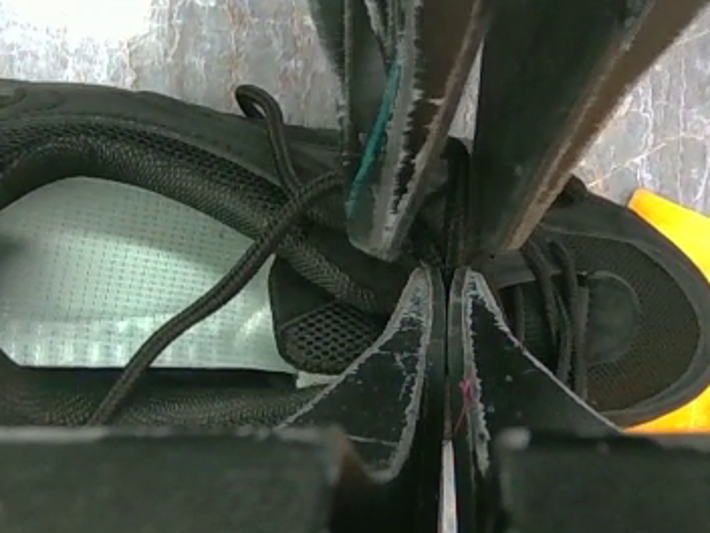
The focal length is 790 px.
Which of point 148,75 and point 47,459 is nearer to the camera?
point 47,459

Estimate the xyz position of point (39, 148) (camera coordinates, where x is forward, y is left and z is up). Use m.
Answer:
(0.163, 0.062, 0.024)

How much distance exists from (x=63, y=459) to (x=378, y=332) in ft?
0.485

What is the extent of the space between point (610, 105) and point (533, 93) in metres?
0.014

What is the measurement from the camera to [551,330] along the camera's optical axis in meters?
0.224

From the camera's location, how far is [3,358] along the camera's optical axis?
0.534 ft

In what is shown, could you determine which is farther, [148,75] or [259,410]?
[148,75]

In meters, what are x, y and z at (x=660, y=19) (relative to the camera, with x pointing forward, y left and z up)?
(0.102, -0.042, 0.034)

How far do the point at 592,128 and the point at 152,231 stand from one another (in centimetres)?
13.7

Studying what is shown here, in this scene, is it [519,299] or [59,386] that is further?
[519,299]

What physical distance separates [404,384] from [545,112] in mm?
52

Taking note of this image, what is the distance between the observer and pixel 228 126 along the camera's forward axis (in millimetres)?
200

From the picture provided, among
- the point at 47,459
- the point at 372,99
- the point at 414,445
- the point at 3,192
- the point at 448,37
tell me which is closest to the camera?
the point at 47,459

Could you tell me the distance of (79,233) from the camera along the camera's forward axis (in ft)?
0.698

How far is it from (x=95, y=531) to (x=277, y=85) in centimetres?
25.4

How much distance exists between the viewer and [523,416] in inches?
3.32

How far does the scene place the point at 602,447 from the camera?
1.36 inches

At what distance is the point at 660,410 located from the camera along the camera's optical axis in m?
0.266

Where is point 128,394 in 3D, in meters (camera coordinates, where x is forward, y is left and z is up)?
(0.187, 0.050, -0.028)

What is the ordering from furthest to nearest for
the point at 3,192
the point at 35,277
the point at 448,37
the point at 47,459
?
1. the point at 35,277
2. the point at 3,192
3. the point at 448,37
4. the point at 47,459

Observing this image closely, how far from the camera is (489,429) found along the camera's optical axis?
80 millimetres

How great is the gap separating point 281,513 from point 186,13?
0.256 meters

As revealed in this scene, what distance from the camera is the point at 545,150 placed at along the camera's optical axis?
0.400 feet
